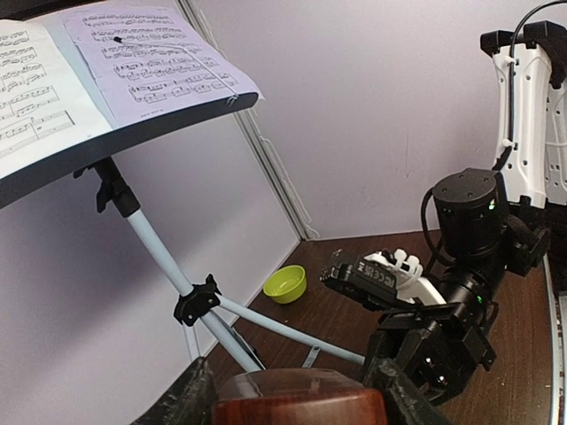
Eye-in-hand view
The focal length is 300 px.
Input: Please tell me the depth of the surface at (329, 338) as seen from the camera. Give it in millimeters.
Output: I'd say 559 mm.
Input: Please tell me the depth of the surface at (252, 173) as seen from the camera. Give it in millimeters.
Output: I'd say 910 mm.
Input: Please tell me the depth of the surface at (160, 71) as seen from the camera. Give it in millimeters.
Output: I'd say 307 mm.
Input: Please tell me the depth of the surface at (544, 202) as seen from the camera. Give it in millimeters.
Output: I'd say 232 mm.
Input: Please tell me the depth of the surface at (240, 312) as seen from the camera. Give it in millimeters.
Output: I'd say 346 mm.
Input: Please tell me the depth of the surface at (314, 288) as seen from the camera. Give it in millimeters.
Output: I'd say 730 mm.
